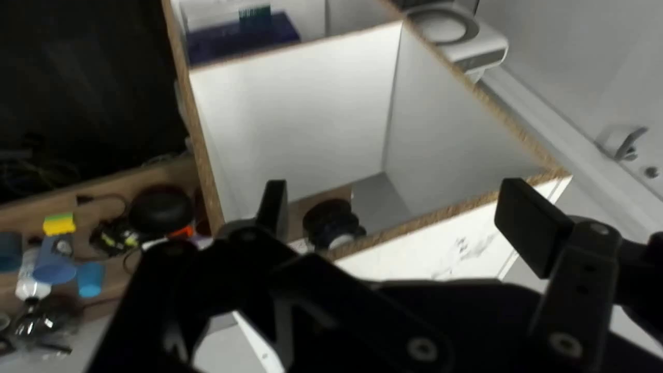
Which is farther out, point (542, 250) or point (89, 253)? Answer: point (89, 253)
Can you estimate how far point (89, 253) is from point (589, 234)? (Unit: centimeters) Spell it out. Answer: one hundred thirty-one centimetres
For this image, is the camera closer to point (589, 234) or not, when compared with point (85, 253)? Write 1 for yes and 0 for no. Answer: 1
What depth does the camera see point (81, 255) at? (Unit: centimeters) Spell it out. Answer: one hundred thirteen centimetres
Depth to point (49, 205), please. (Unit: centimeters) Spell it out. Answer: one hundred centimetres
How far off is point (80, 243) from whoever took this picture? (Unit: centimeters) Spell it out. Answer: one hundred nine centimetres
